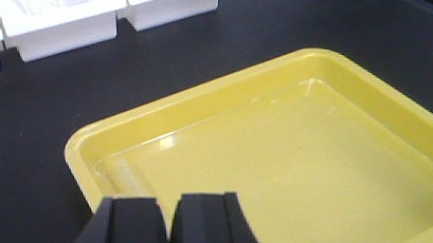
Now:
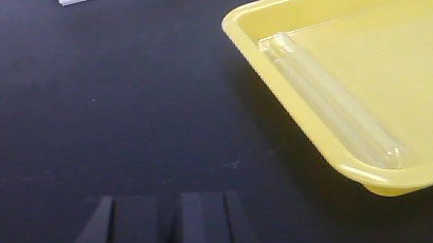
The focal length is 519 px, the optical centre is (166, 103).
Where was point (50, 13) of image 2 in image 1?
out of view
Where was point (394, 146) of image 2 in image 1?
out of view
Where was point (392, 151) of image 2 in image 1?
out of view
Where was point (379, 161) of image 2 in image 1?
out of view
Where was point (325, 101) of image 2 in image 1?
hidden
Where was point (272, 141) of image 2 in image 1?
out of view
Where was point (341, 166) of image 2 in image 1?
out of view
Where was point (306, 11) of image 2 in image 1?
[141, 129]
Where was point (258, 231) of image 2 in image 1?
out of view
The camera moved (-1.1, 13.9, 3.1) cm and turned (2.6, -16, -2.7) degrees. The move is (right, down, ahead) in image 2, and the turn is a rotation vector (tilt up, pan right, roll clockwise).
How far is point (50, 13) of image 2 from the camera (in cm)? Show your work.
Match in image 1: out of view, so can't triangulate
Depth by eye ≈ 65.0 cm
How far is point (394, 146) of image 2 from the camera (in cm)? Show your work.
Match in image 1: out of view, so can't triangulate
Depth by eye ≈ 33.8 cm
